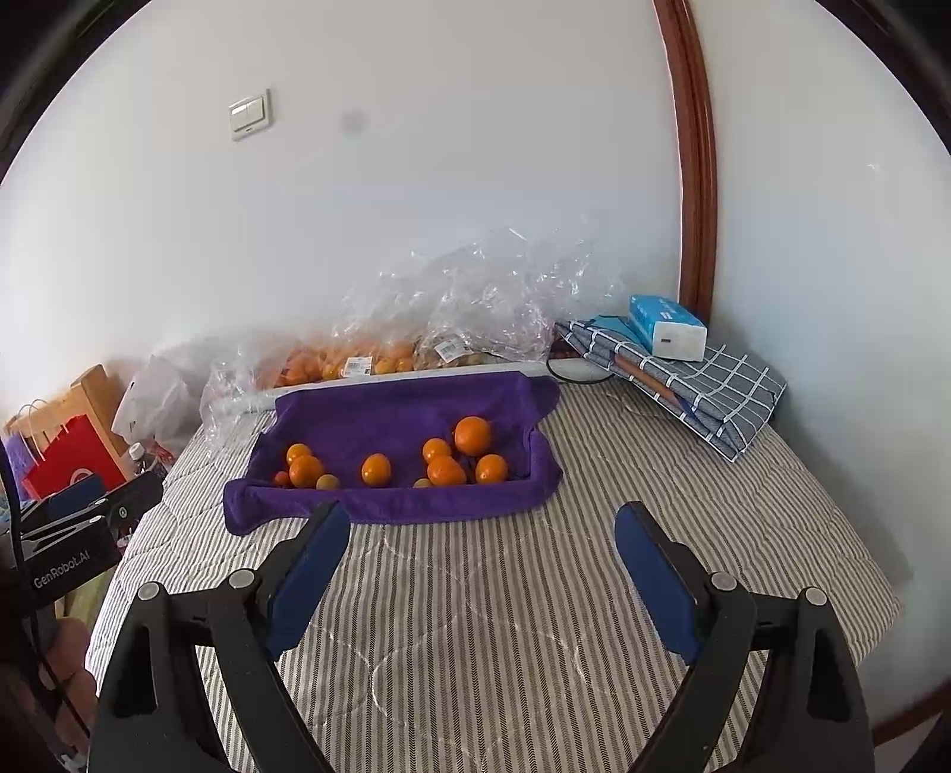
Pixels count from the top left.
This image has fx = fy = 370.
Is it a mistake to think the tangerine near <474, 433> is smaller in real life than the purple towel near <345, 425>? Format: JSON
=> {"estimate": "no"}
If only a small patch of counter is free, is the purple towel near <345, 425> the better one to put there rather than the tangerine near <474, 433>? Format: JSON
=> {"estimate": "no"}
